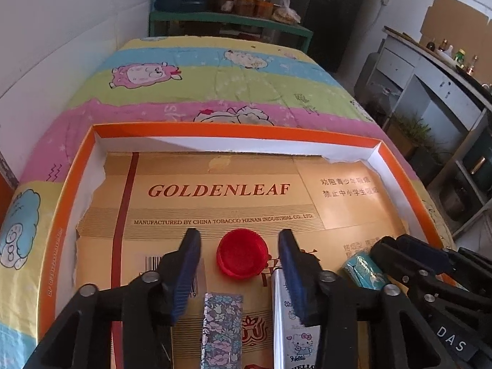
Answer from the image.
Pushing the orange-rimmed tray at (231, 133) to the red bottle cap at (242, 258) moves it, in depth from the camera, closer
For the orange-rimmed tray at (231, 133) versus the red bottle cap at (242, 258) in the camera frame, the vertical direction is up.
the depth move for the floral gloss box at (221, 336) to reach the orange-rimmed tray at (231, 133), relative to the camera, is farther
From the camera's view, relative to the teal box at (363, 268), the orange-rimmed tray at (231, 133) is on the left.
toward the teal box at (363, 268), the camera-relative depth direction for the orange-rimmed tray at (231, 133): closer
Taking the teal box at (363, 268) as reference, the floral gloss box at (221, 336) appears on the left side in the photo.
